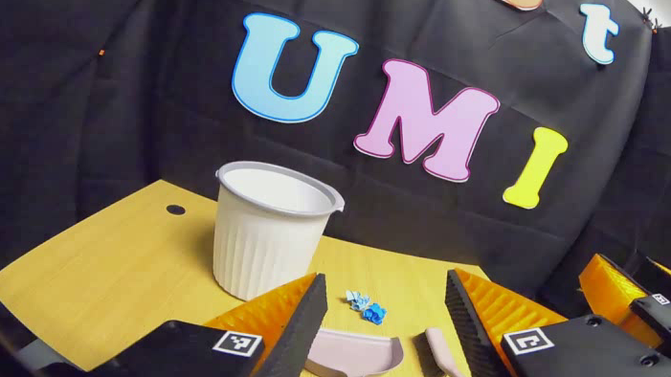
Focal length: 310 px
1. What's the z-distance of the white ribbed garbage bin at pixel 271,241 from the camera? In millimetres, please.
487 mm
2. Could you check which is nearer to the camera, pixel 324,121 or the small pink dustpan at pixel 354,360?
the small pink dustpan at pixel 354,360
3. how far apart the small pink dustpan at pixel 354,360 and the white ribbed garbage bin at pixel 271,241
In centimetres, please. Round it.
27 cm
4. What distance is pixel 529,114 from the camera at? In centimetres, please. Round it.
78 cm
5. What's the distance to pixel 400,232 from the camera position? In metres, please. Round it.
0.89 m
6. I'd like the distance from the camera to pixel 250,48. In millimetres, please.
762 mm
